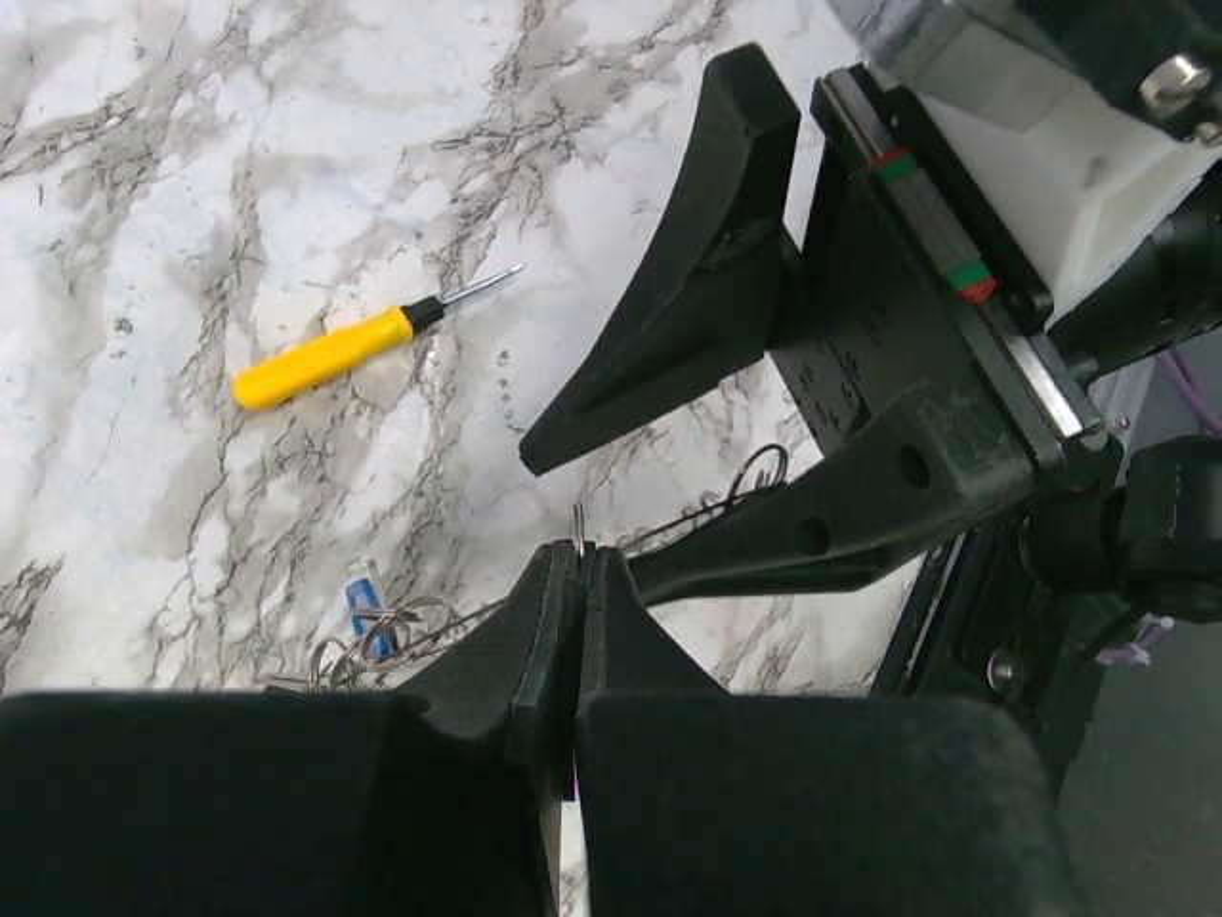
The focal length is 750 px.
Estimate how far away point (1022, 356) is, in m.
0.12
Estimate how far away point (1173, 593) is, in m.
0.37
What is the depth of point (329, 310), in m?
0.35
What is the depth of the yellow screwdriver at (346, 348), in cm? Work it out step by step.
True size ≈ 15.0 cm
Opposite edges: (236, 399), (522, 267)
Apparent size = √((522 - 236)² + (399 - 267)²) = 315 px
Distance from the camera = focal length · true size / apparent size = 750 · 15.0 / 315 = 35.7 cm
